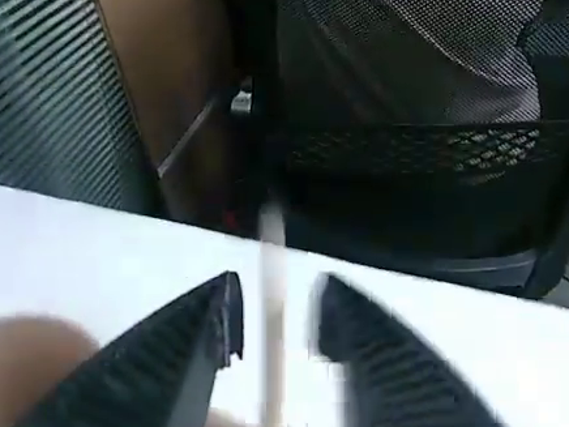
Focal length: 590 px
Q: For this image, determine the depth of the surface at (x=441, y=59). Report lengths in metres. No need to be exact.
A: 0.64
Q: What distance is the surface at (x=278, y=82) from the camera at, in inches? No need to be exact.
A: 28
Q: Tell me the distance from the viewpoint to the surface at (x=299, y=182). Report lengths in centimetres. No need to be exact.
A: 81
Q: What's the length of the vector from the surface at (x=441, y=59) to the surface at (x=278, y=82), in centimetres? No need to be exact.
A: 19
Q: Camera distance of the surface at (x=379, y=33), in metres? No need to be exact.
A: 0.63
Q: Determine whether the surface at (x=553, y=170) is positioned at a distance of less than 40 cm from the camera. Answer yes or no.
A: No
